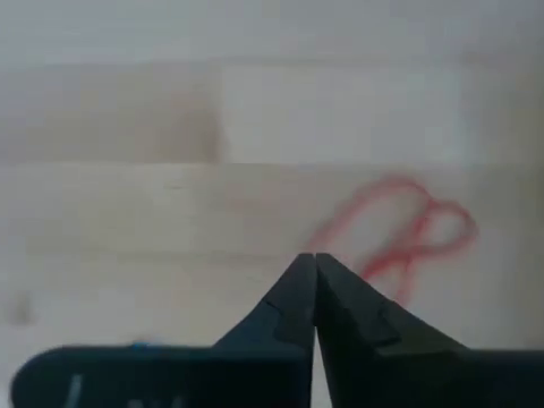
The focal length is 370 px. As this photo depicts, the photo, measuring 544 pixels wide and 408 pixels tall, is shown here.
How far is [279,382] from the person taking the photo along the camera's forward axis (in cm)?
3.5

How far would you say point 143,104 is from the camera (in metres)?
0.178

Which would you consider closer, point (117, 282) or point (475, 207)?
point (475, 207)

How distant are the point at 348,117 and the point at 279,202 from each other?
52 mm

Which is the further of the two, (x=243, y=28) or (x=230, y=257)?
(x=230, y=257)

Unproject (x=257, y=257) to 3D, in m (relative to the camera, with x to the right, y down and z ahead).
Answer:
(-0.007, 0.028, 0.192)

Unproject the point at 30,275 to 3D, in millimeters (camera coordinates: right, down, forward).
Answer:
(-136, 41, 208)

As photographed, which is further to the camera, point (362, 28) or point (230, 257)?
point (230, 257)

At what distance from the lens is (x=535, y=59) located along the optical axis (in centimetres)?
15.6

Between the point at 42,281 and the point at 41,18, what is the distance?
13.7 centimetres

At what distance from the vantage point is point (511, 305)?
186 mm

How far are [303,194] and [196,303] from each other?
8.5 cm

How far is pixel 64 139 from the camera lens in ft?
0.609

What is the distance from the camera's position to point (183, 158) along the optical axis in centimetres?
18.2

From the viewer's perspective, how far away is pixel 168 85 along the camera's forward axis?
17.4cm

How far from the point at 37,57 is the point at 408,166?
184 mm

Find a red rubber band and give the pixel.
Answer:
(405, 239)

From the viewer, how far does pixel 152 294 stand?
0.204m
